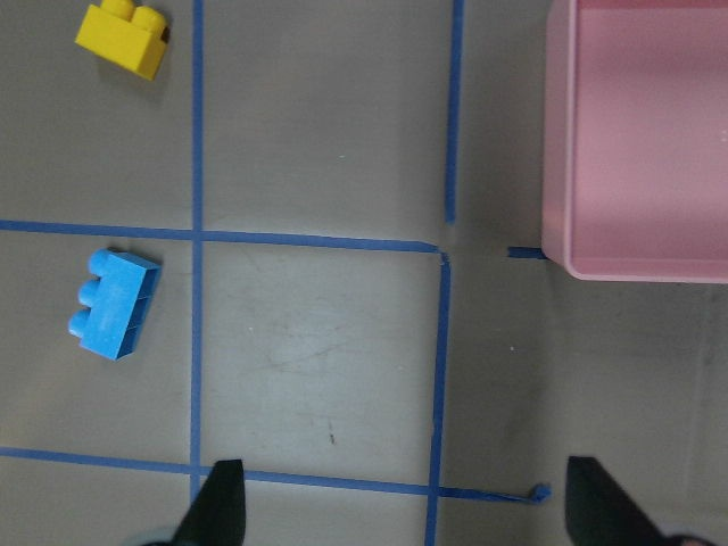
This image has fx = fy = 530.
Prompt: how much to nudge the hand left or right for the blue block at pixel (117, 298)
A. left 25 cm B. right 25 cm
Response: A.

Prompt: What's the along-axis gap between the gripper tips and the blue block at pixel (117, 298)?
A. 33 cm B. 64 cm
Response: A.

